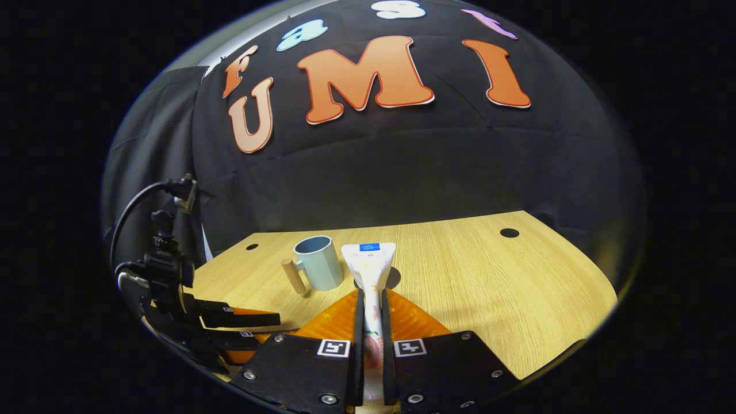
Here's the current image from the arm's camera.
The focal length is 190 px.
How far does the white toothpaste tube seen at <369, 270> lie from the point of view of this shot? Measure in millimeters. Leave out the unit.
141
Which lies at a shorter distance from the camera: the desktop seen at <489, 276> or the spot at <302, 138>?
desktop seen at <489, 276>
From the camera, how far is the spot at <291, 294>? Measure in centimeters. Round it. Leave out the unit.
29
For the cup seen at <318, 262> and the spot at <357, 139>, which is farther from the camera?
spot at <357, 139>
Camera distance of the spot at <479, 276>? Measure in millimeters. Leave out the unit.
245
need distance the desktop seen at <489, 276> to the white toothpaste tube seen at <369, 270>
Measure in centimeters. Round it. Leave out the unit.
22
